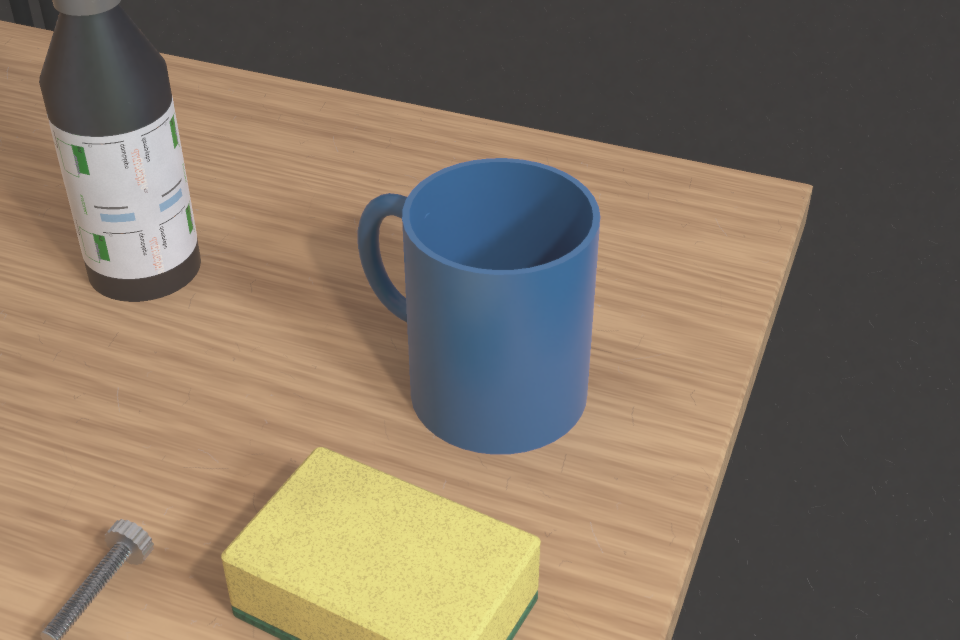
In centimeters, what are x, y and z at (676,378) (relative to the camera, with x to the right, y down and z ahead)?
(9.3, 2.8, 61.6)

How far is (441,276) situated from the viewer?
0.52 meters

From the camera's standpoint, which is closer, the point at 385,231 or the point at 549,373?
the point at 549,373

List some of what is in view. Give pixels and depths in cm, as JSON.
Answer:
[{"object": "sponge", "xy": [377, 561], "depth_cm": 48.6}]

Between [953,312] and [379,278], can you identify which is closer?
[379,278]

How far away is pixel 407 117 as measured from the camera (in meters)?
0.79

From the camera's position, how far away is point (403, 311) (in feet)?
2.01

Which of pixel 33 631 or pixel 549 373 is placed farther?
pixel 549 373

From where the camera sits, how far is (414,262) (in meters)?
0.54

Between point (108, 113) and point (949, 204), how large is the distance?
5.257 feet

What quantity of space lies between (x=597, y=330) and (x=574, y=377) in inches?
3.04

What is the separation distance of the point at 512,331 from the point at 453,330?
2.5 cm

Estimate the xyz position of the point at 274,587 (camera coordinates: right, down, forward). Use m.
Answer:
(-0.076, 0.099, 0.481)

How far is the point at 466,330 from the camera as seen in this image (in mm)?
535

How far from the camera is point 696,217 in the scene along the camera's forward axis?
71.4 cm

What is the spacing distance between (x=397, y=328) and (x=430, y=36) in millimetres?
1759

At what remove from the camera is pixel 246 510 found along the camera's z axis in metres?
0.55

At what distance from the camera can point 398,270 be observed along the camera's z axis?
67.9 centimetres
